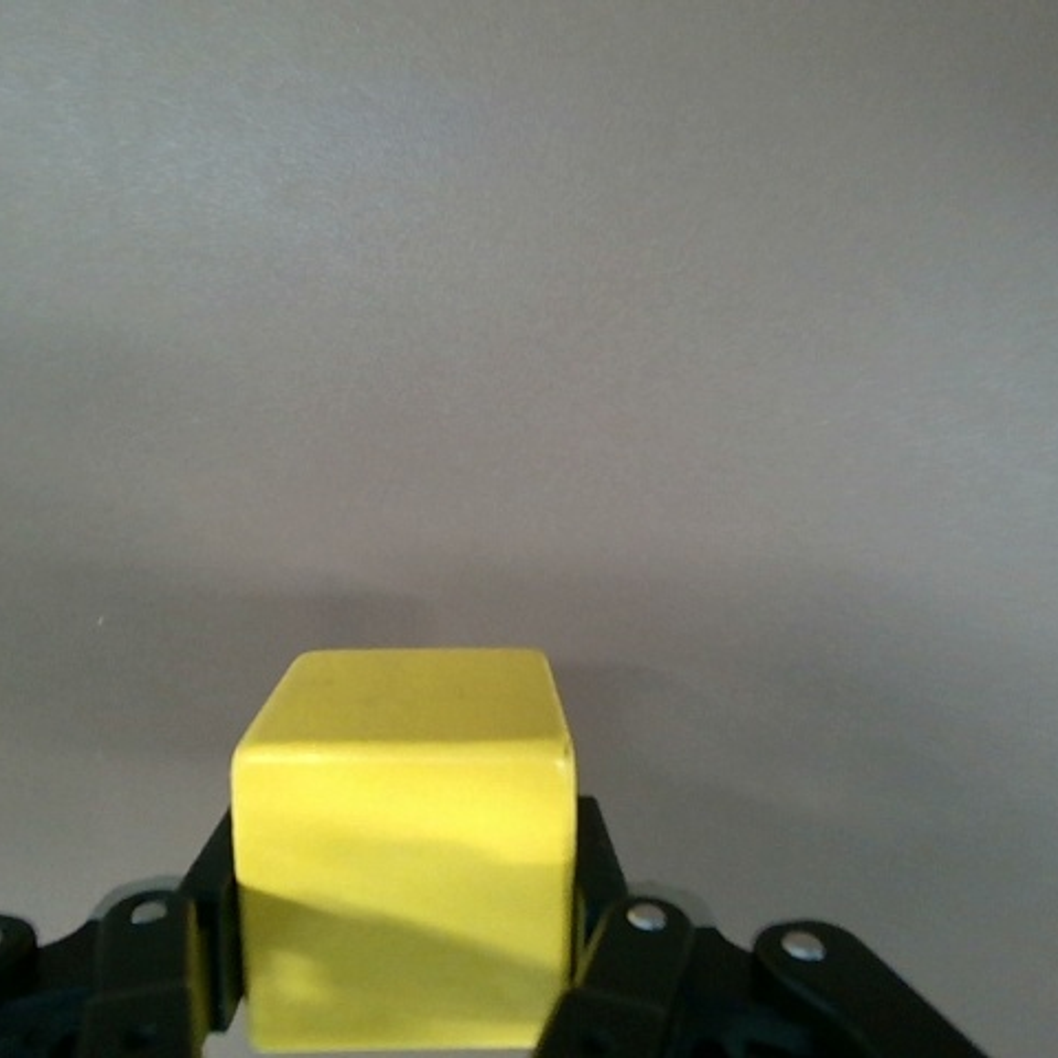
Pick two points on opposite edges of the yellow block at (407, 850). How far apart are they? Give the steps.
Actual size ≈ 4.8 cm
Edges: (236, 850), (571, 850)
Size in the image = 571 − 236 = 335 px
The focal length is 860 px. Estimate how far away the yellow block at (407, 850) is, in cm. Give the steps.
Depth = focal length × actual size ÷ size in the image = 860 × 4.8 ÷ 335 = 12.3 cm
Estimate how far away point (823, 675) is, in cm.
21.5
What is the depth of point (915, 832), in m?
0.222
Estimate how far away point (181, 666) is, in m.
0.219
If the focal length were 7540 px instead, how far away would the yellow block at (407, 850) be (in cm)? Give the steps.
Depth = focal length × actual size ÷ size in the image = 7540 × 4.8 ÷ 335 = 108.0 cm
